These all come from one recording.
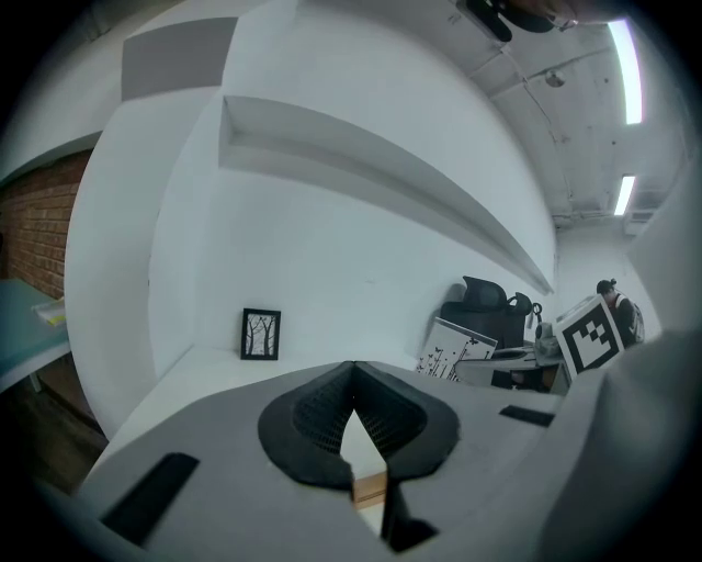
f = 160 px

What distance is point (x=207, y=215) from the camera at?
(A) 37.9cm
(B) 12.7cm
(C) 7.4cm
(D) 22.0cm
(A) 37.9cm
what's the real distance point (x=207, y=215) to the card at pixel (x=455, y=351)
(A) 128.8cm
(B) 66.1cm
(B) 66.1cm
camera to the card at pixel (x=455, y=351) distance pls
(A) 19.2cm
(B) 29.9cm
(A) 19.2cm
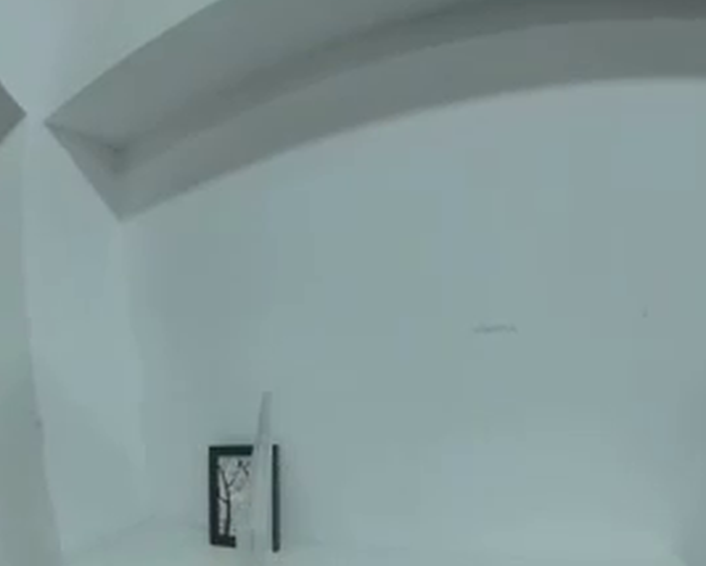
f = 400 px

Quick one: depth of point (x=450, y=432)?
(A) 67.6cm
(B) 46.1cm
(B) 46.1cm
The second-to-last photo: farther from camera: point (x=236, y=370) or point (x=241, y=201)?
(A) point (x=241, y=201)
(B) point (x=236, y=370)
(A) point (x=241, y=201)
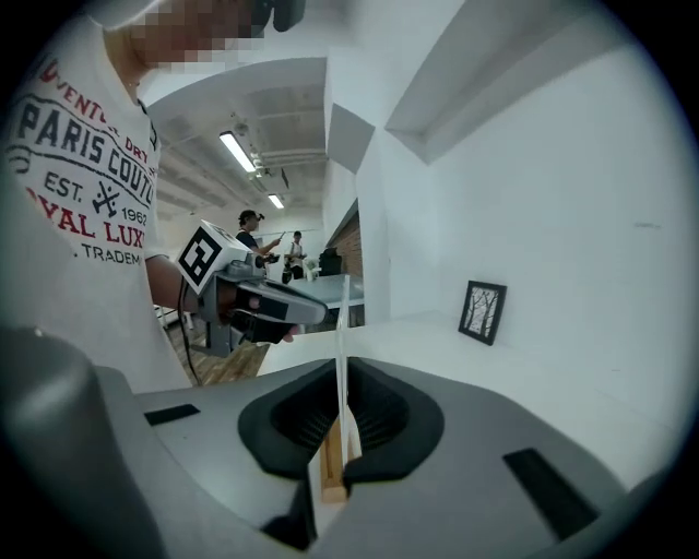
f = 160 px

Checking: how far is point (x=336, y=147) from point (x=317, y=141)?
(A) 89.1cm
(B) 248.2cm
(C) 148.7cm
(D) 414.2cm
(B) 248.2cm
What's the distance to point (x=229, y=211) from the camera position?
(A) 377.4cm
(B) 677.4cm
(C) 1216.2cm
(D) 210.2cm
(A) 377.4cm
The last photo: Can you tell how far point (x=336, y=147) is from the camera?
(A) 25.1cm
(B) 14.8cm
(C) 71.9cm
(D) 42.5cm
(C) 71.9cm
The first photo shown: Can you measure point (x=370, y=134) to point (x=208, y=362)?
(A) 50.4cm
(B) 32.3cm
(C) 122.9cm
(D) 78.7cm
(D) 78.7cm
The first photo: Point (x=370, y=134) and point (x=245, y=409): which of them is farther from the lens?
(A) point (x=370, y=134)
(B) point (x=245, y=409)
(A) point (x=370, y=134)
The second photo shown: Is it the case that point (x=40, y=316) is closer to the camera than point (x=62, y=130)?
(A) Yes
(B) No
(A) Yes
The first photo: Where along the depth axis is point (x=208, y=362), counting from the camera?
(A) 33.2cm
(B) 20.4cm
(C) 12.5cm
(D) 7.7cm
(A) 33.2cm
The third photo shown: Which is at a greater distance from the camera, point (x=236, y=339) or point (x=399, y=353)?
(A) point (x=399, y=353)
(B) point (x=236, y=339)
(A) point (x=399, y=353)
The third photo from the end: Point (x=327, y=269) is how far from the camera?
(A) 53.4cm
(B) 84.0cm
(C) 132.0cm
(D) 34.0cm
(A) 53.4cm
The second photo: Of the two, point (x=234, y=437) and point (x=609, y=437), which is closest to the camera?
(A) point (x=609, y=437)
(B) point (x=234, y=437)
(A) point (x=609, y=437)
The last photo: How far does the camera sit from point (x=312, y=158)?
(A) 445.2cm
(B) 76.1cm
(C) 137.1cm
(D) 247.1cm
(D) 247.1cm
